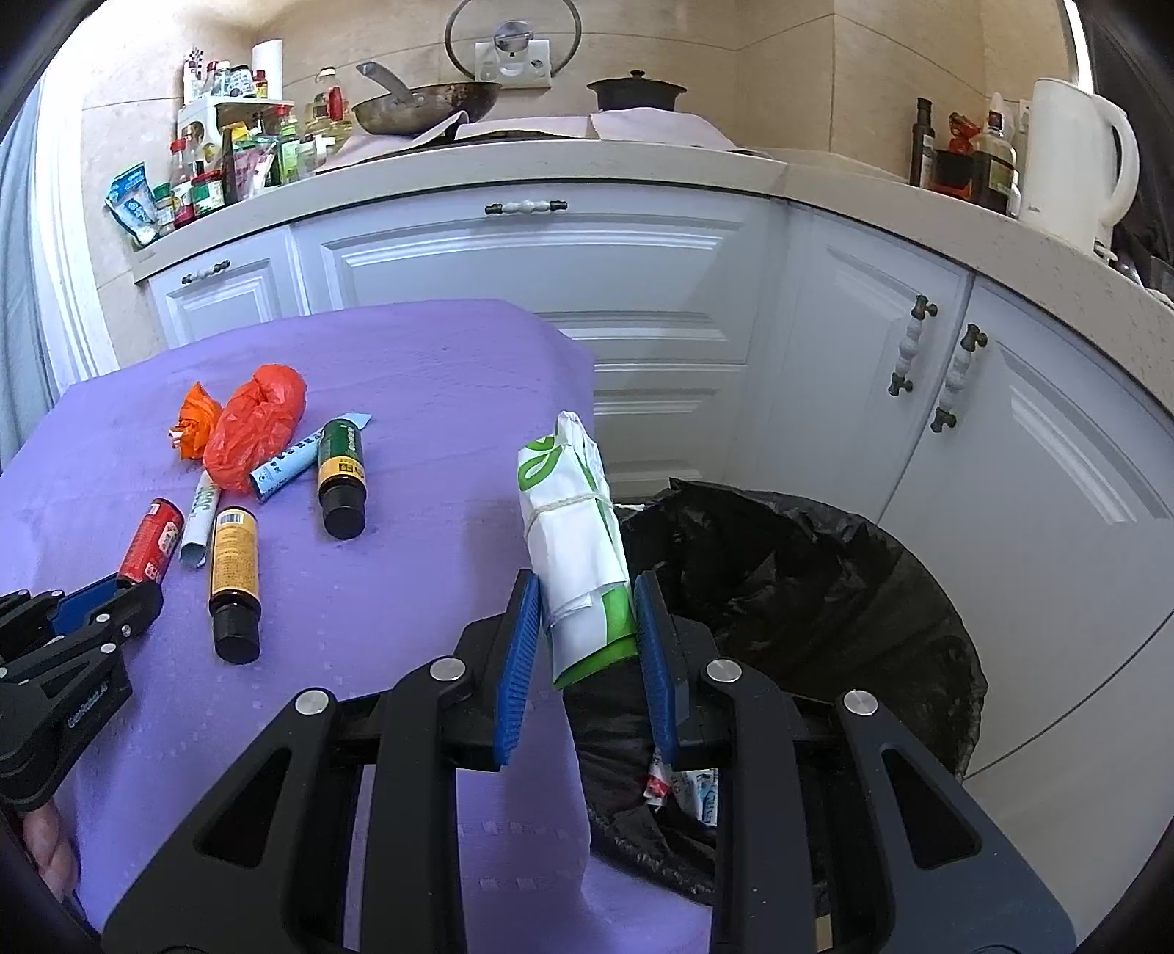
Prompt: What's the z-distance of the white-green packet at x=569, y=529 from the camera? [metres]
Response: Around 0.122 metres.

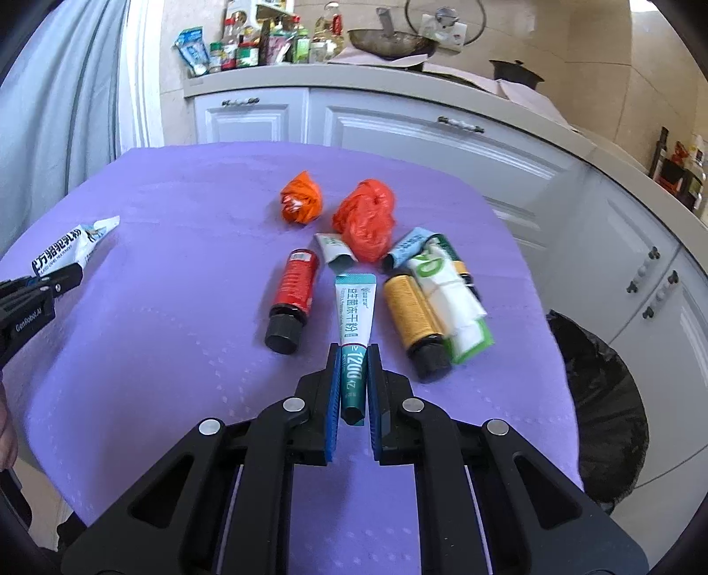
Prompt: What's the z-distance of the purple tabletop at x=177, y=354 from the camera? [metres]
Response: Around 0.138 metres.

